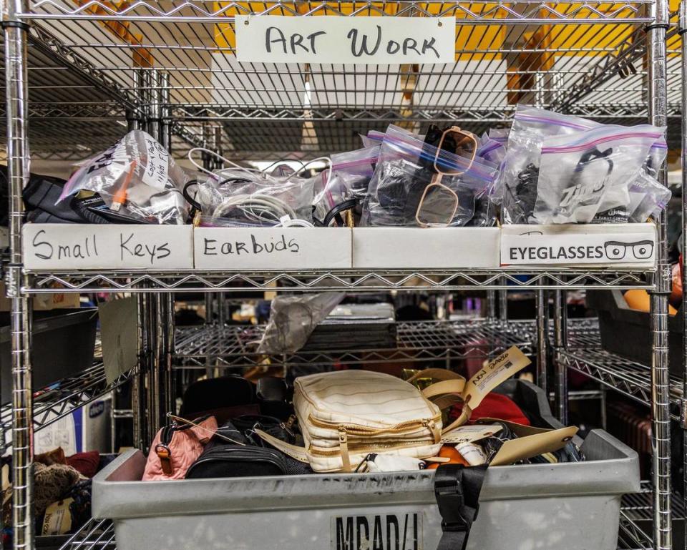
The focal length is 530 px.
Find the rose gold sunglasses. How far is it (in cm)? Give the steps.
Position in the image: (441, 189)
Opposite edges: (428, 227), (464, 131)
Span in pixels = sqrt((464 - 428)**2 + (227 - 131)**2) = 103 px
Actual span ~ 14.4 cm
Distance = focal length * actual span / span in pixels = 530 * 14.4 / 103 = 74.1 cm
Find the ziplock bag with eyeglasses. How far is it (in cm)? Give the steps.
Position in the image: (426, 181)
Opposite edges: (366, 199), (495, 167)
Span in pixels = sqrt((495 - 366)**2 + (199 - 167)**2) = 133 px
Actual span ~ 18.7 cm
Distance = focal length * actual span / span in pixels = 530 * 18.7 / 133 = 74.5 cm
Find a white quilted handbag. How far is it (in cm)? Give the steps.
Position in the image: (369, 416)
Opposite edges: (260, 433), (466, 408)
Span in pixels = sqrt((466 - 260)**2 + (433 - 408)**2) = 208 px
Actual span ~ 30.6 cm
Distance = focal length * actual span / span in pixels = 530 * 30.6 / 208 = 78.0 cm
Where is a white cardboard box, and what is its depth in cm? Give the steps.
Position in the image: (106, 247)
Opposite edges: (23, 246), (192, 247)
Span in pixels = sqrt((192 - 23)**2 + (247 - 246)**2) = 169 px
Actual span ~ 22.5 cm
Distance = focal length * actual span / span in pixels = 530 * 22.5 / 169 = 70.6 cm
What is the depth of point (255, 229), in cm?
71.6
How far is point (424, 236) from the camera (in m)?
0.728
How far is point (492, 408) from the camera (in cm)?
91.5
